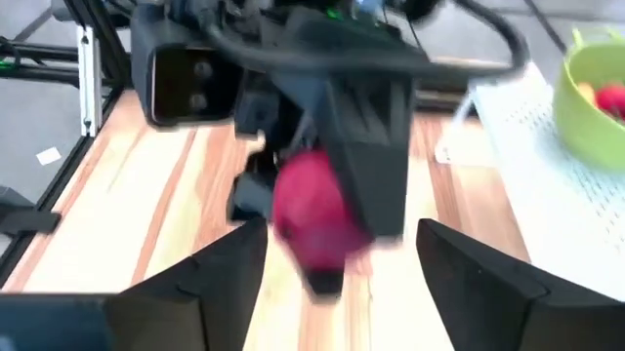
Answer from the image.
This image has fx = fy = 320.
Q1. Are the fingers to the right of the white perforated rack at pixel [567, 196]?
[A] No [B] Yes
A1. [A] No

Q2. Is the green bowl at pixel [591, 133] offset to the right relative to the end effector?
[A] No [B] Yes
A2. [B] Yes

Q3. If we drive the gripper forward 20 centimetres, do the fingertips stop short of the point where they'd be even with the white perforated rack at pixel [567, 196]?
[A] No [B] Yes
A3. [A] No

